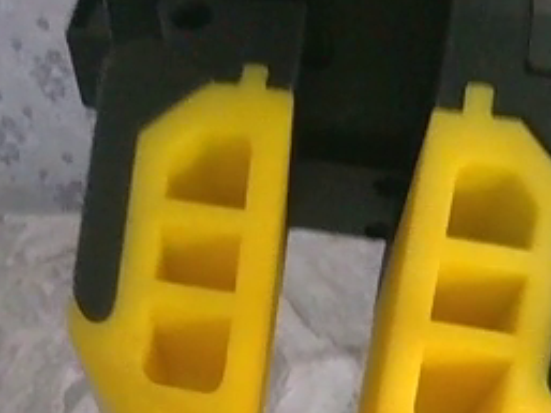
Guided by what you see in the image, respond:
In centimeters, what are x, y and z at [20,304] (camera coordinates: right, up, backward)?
(-19.5, -7.5, -62.6)

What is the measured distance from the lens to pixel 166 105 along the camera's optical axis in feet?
0.378

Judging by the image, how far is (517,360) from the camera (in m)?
0.105

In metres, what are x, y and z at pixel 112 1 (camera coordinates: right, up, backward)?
(-0.025, 0.032, -0.132)

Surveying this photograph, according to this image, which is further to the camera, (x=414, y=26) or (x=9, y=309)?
(x=9, y=309)

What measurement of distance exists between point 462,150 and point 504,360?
27mm

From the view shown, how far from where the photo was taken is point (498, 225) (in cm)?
11.7

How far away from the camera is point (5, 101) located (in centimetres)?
77.9

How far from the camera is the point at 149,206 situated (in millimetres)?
111

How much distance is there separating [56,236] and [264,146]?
0.625 m

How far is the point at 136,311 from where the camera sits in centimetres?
10.7

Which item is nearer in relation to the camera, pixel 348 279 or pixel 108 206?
pixel 108 206

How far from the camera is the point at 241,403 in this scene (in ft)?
0.341

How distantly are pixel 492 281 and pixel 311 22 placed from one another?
48mm

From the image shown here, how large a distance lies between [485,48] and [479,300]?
0.110 ft

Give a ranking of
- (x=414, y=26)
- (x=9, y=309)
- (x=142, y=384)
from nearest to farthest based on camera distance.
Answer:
(x=142, y=384), (x=414, y=26), (x=9, y=309)

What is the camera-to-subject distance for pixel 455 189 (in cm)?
11.4

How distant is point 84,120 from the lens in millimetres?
781

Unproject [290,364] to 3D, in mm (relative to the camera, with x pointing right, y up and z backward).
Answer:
(10, -108, -566)

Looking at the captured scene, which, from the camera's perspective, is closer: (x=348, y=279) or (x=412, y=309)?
(x=412, y=309)

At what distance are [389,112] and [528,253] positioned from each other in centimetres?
4.2

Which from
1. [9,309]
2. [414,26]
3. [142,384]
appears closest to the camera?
[142,384]
